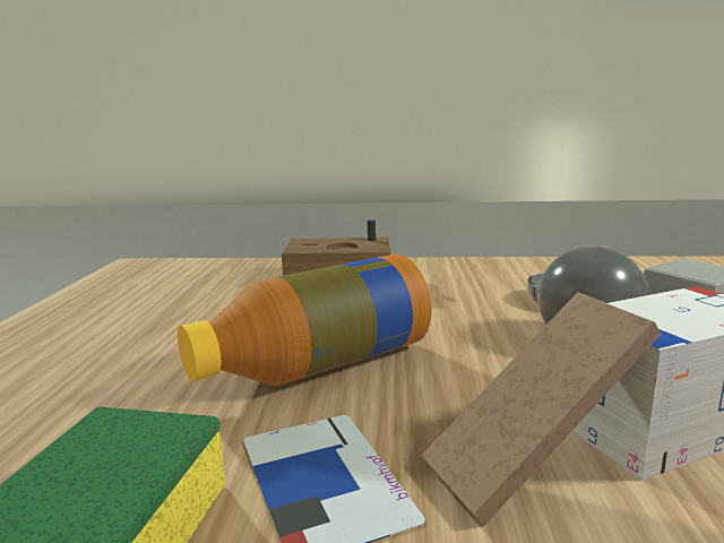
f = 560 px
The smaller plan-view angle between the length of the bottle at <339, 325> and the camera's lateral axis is 35°.
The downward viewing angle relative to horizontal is 16°.
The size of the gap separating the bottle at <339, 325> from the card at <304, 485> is 3.1 centimeters.
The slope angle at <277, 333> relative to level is 72°.
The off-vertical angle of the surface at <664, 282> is 0°.
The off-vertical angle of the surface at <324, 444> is 90°.
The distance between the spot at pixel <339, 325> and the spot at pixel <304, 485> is 9.7 centimeters.
